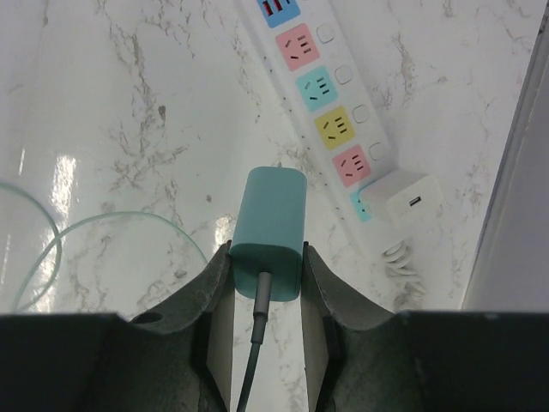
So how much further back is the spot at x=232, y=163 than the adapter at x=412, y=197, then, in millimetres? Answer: about 46 mm
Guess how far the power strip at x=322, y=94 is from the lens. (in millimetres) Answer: about 325 mm
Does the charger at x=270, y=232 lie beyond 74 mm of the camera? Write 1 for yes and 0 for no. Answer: 1
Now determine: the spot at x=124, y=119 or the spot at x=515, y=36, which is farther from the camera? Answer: the spot at x=515, y=36
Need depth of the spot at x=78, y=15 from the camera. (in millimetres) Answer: about 296 mm
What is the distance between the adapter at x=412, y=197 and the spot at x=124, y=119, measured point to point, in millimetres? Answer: about 275 mm
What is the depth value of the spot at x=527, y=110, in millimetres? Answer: about 418 mm
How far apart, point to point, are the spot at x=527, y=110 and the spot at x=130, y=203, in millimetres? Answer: about 482 mm
